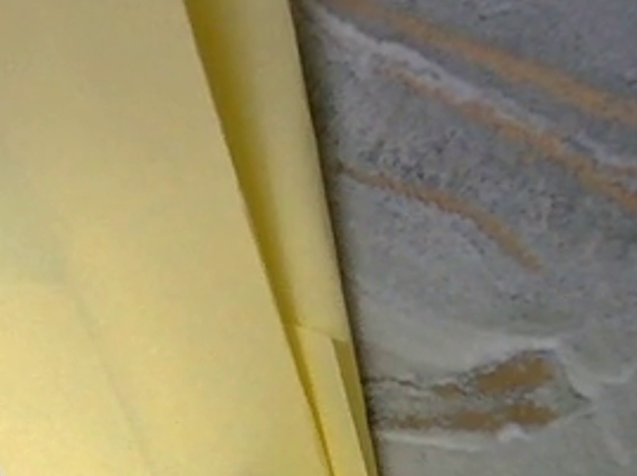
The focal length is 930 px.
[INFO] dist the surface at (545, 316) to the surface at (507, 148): 0.012 m
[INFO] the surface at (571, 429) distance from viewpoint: 0.069 m
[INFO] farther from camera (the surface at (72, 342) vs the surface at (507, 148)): the surface at (72, 342)
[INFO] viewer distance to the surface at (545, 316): 0.068 m
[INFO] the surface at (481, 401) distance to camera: 0.074 m
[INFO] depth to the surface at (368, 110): 0.074 m
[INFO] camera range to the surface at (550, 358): 0.069 m
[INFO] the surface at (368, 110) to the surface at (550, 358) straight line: 0.023 m
